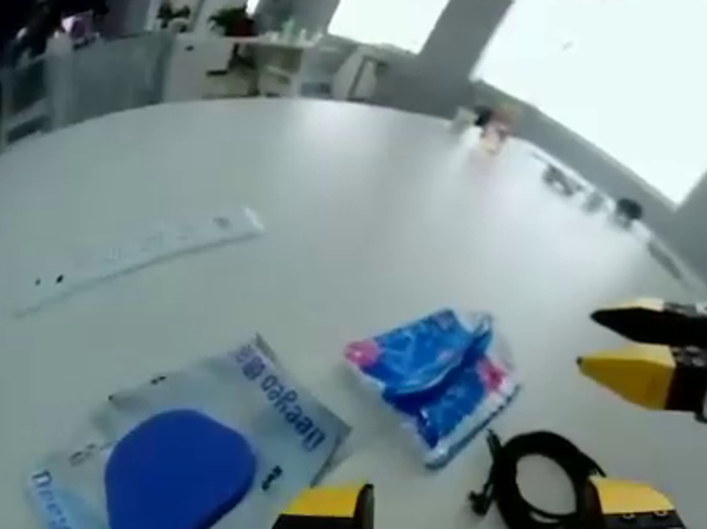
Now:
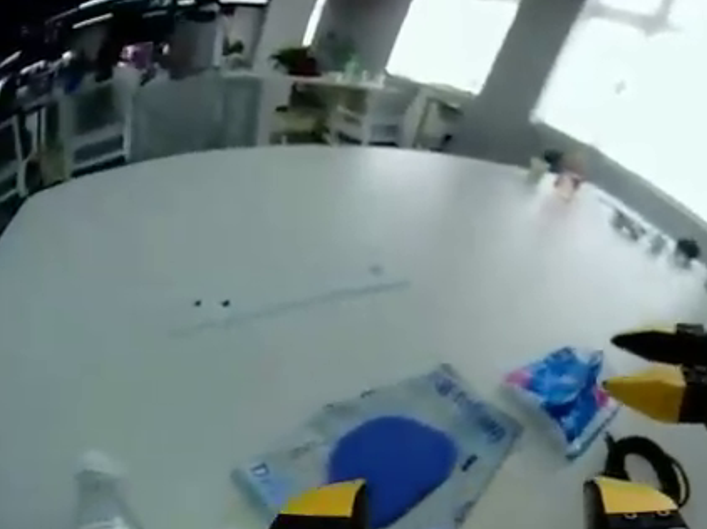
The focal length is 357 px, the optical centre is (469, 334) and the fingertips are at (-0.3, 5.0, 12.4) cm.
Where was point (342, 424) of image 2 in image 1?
[127, 421]
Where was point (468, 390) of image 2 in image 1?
[280, 374]
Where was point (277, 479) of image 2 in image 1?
[58, 490]
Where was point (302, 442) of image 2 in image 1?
[83, 445]
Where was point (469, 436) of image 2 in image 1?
[277, 439]
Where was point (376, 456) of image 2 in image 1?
[162, 464]
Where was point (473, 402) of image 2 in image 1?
[284, 391]
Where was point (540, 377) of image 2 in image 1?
[397, 351]
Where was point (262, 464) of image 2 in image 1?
[45, 471]
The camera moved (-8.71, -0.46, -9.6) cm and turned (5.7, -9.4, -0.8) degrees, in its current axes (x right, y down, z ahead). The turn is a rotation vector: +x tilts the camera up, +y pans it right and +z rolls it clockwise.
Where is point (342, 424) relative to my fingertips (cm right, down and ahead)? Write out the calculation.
Match in image 1: (127, 421)
Lens distortion: too large to triangulate
Estimated depth ≈ 25.7 cm
Right of the camera ≈ -9.8 cm
Down from the camera ≈ 7.0 cm
From the fingertips = (right, down, depth) − fingertips = (-9.8, 7.0, 25.7) − (-0.3, 5.0, 12.4) = (-9.5, 2.0, 13.3) cm
If I closed now, would that point be between the fingertips? no
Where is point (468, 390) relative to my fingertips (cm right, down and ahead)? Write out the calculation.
Match in image 1: (280, 374)
Lens distortion: too large to triangulate
Estimated depth ≈ 32.0 cm
Right of the camera = (x − centre x) × depth / focal length = (468 − 469) × 32.0 / 357 = -0.1 cm
Down from the camera = (y − centre y) × depth / focal length = (390 − 334) × 32.0 / 357 = 5.0 cm
From the fingertips = (right, down, depth) − fingertips = (-0.1, 5.0, 32.0) − (-0.3, 5.0, 12.4) = (0.2, 0.0, 19.6) cm
If I closed now, would that point be between the fingertips? no
